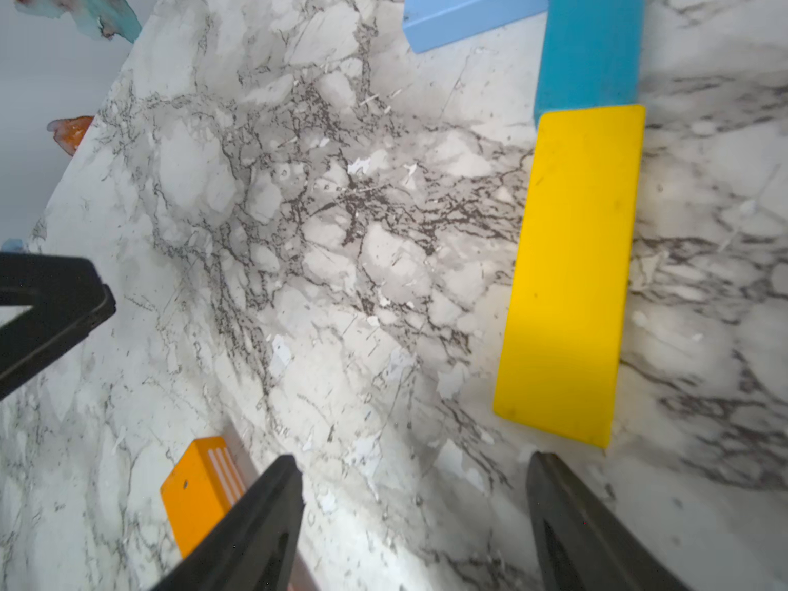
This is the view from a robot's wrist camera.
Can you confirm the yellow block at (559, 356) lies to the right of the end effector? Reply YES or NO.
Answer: YES
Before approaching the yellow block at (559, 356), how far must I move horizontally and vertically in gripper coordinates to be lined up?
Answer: 40 mm to the right, then 29 mm up
